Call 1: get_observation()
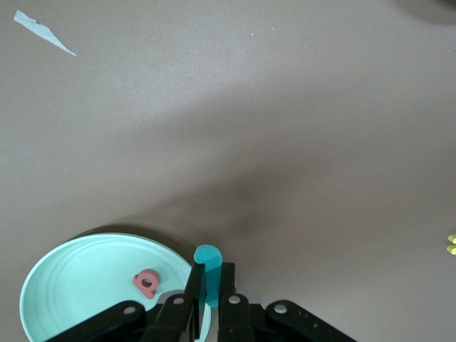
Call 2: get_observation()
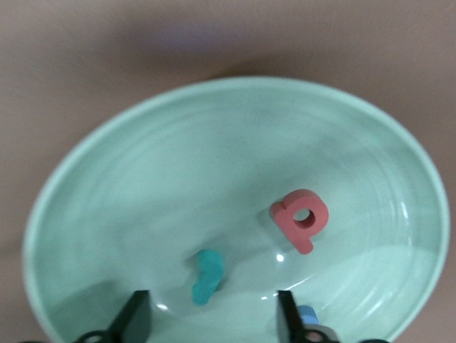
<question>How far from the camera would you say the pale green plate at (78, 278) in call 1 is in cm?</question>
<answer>30 cm</answer>
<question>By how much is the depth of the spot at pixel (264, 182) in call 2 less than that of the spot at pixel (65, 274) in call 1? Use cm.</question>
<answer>15 cm</answer>
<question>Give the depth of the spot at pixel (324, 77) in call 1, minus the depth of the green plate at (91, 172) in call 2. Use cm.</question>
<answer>14 cm</answer>
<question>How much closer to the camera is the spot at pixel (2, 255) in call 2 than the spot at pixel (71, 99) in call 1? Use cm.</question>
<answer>10 cm</answer>
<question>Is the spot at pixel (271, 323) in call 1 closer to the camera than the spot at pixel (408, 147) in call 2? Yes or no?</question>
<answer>yes</answer>
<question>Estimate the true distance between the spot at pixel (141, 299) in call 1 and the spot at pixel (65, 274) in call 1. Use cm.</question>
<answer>9 cm</answer>
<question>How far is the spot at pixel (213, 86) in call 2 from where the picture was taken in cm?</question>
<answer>11 cm</answer>
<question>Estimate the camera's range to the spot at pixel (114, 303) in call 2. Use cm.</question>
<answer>17 cm</answer>
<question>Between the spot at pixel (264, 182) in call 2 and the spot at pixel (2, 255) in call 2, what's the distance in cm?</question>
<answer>14 cm</answer>
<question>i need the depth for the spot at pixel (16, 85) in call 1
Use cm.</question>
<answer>25 cm</answer>
